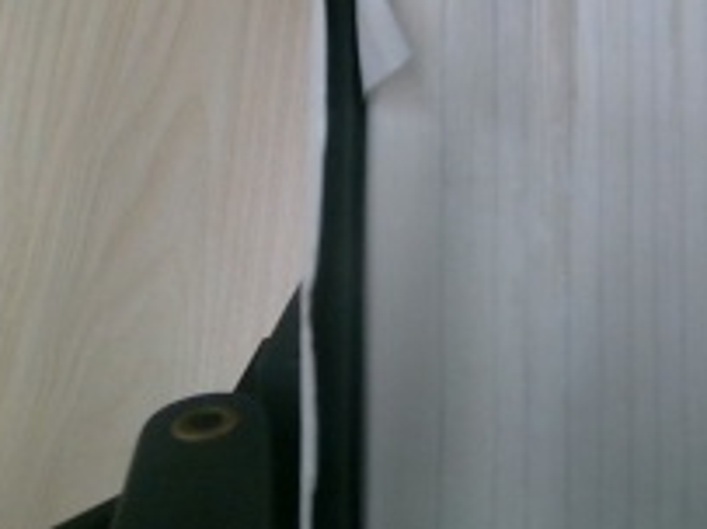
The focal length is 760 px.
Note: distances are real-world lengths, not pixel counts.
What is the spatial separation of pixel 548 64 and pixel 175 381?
223 millimetres

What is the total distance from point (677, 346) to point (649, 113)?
2.2cm

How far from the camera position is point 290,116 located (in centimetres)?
28.1

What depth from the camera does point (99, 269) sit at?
0.923 ft

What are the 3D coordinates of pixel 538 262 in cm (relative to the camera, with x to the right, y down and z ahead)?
(1.7, 0.0, 6.9)

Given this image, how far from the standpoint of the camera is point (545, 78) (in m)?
0.069

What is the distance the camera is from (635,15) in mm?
67

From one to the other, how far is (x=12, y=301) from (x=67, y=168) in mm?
51

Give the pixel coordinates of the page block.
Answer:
[614, 175]

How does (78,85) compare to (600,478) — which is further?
(78,85)

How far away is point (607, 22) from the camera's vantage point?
0.222 feet

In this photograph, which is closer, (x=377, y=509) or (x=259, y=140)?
(x=377, y=509)

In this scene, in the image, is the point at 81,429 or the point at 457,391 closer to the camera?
the point at 457,391

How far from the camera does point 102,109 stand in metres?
0.293

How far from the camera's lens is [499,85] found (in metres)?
0.070

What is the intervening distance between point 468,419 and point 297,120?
0.222m

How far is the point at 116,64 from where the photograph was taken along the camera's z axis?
295 millimetres

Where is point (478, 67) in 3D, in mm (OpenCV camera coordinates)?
(12, -19, 71)
